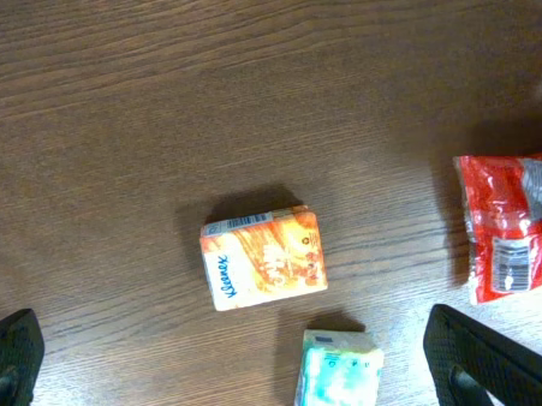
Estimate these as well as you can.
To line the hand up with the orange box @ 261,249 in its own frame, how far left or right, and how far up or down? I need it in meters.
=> 0.017 m to the right, then 0.070 m down
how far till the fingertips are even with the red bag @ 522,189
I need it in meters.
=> approximately 0.143 m
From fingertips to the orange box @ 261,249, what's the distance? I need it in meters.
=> approximately 0.154 m
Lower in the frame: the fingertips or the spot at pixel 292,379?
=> the spot at pixel 292,379
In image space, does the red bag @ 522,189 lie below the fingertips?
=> no
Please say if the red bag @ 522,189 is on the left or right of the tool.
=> right
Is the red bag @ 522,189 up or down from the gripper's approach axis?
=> down
